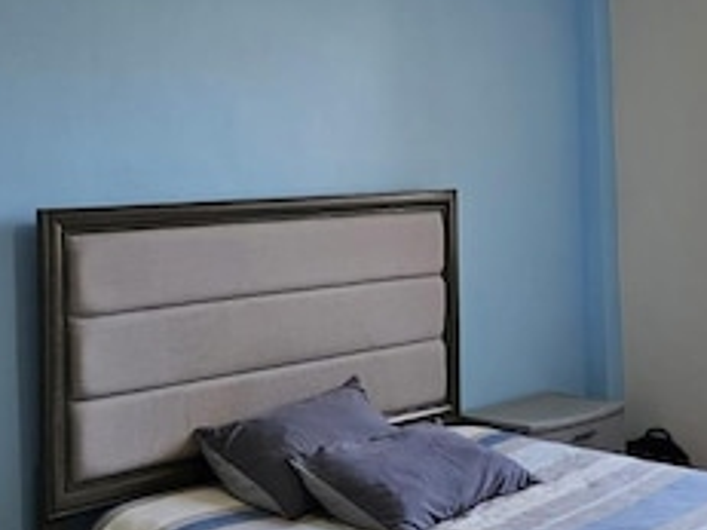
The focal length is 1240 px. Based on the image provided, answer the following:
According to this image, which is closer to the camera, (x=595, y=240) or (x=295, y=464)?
(x=295, y=464)

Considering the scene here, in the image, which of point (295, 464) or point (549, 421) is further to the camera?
point (549, 421)

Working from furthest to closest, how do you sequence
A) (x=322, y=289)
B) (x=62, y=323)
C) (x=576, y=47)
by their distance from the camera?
(x=576, y=47)
(x=322, y=289)
(x=62, y=323)

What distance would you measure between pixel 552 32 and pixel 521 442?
1731mm

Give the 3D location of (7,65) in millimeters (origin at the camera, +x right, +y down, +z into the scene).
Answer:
(-925, -538, 3391)

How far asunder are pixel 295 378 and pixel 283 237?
1.44 ft

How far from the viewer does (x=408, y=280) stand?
168 inches

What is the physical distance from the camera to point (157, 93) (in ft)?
12.1

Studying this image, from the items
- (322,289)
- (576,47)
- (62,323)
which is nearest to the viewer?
(62,323)

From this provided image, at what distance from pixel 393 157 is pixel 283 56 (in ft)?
1.91

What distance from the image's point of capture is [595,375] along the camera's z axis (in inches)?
200

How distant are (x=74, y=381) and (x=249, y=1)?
1.30m

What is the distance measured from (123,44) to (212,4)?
34cm

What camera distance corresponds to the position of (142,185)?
3.67 meters

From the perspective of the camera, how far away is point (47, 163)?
348 centimetres

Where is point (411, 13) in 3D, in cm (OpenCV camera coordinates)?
(21, -89, 435)

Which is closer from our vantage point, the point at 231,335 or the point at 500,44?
the point at 231,335

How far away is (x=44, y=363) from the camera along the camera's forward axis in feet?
11.1

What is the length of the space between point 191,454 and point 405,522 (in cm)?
76

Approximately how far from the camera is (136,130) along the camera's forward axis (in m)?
3.65

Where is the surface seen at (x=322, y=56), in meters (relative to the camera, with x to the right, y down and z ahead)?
(-0.10, -0.69, 4.10)

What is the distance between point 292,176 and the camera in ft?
13.3

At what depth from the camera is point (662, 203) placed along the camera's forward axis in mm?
4792
